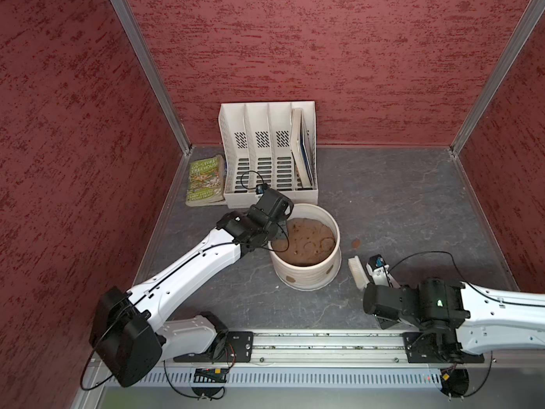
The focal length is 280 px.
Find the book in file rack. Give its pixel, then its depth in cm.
(302, 140), 90.6 cm
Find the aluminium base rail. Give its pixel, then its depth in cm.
(270, 349), 76.4 cm
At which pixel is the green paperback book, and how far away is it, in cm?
(205, 187), 104.8 cm
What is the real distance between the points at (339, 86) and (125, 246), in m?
0.88
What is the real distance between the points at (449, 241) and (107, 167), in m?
1.08
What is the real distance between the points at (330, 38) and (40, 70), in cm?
73.4
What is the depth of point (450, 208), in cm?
104.7
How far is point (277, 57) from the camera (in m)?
0.95
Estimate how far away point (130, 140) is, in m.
0.89
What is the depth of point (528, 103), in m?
0.87
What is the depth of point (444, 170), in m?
1.18
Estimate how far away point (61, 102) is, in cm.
64.1
